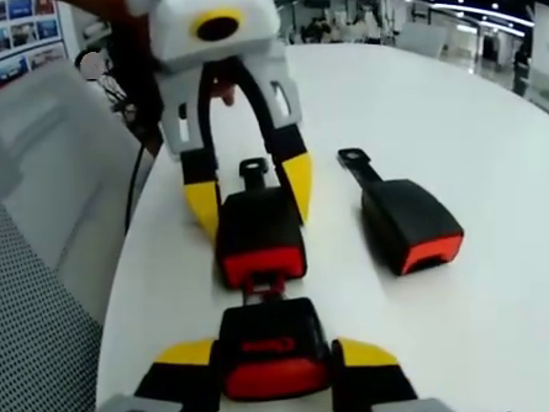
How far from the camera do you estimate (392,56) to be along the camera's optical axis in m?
0.935

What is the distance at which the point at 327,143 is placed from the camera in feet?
0.949

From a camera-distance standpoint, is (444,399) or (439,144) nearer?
(444,399)

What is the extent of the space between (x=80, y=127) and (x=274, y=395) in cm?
29.7

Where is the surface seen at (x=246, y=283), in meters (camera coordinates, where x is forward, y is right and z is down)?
(0.141, -0.016, 0.043)

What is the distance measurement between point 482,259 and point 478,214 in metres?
0.056

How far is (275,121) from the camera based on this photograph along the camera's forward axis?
170 millimetres

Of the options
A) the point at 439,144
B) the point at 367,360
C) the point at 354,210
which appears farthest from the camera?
the point at 439,144

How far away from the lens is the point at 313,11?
180.35 inches

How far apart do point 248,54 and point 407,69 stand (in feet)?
2.535

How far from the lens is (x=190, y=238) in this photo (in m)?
0.193

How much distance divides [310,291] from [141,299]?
0.113 m

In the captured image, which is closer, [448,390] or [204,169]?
[448,390]

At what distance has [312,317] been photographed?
0.114m

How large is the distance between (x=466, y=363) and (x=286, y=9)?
623.0 centimetres

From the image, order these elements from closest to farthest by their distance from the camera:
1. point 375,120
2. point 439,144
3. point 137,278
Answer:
point 137,278
point 439,144
point 375,120

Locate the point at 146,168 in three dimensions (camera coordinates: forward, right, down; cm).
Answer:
(29.7, -16.0, -5.0)

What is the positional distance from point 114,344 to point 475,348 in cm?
22.2

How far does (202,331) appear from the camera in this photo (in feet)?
0.435

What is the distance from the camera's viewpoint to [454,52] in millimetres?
3741

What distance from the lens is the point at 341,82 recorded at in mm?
527

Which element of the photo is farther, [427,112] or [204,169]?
[427,112]

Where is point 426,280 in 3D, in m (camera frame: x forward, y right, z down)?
(0.142, 0.098, 0.046)
